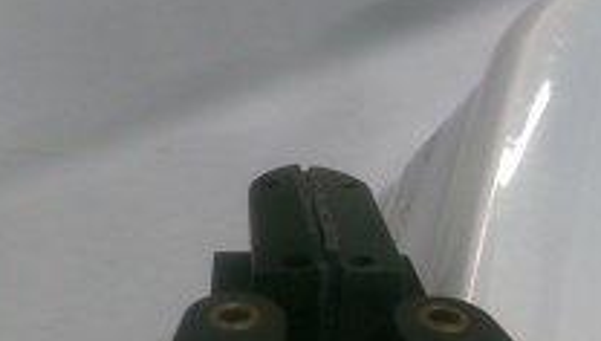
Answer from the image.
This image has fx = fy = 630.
[request] How far is pixel (30, 134) away from pixel (122, 249)? Measure in inches.
[reply] 1.3 inches
[request] How far is pixel (397, 76) away from pixel (405, 322)? Measure in inches.
[reply] 3.9 inches
[request] Looking at this photo, what's the depth of pixel (18, 102)? Measure in inches.
[reply] 5.5 inches
[request] Work out whether pixel (405, 322) or pixel (122, 249) is the more distant one.
[reply] pixel (122, 249)
[request] Can you estimate how far pixel (281, 301) is from pixel (18, 102)? Measure in inches.
[reply] 3.6 inches
